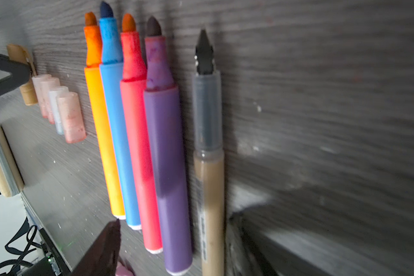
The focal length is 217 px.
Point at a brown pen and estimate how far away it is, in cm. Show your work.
Location: (208, 180)
Edge pixels: (193, 165), (224, 163)
Size in pixels = √((224 − 193)² + (165 − 163)²) = 31 px
True size ≈ 1.1 cm
Depth = focal length × true size / size in pixels = 217 × 1.1 / 31 = 7.7 cm
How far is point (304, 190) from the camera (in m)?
0.068
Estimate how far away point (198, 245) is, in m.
0.117
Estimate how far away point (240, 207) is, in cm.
8.8
